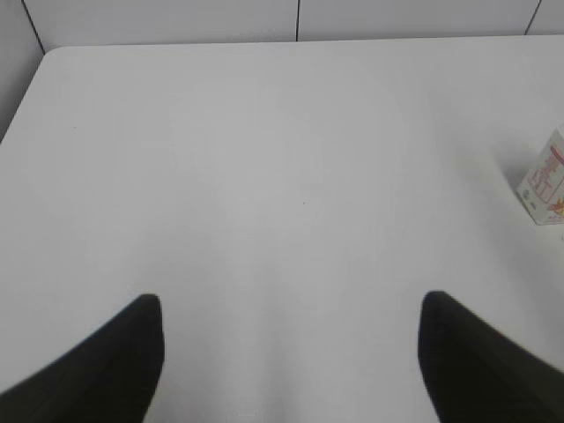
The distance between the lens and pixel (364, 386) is 34.2 cm.
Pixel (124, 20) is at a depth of 64.8 cm.
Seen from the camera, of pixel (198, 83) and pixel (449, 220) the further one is pixel (198, 83).
